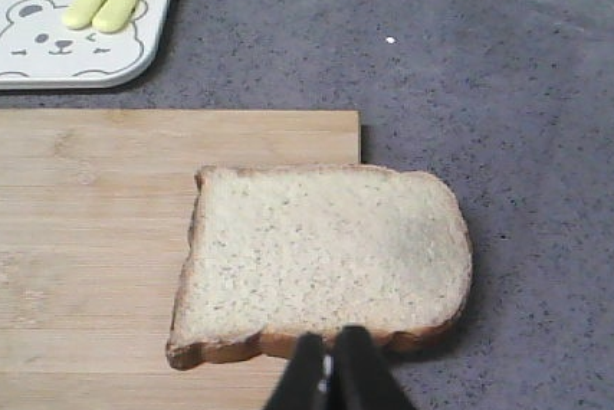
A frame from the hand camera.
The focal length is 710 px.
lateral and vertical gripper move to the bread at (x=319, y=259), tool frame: 0.008 m to the left, then 0.078 m down
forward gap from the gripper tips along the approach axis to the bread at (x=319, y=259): 0.207 m
